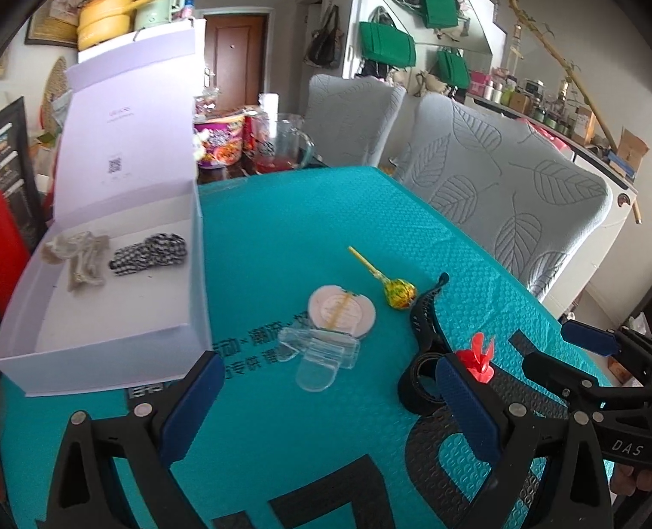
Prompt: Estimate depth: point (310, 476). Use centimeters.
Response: Close to 11.9 cm.

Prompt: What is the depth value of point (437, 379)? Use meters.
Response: Point (437, 379) sits about 0.101 m away.

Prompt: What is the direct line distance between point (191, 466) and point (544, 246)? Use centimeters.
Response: Looks like 52.6 cm.

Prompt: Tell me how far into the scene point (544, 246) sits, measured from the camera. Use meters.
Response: Estimated at 0.330 m.

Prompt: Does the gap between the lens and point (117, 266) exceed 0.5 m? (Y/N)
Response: N.

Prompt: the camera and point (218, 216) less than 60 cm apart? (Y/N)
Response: Y.

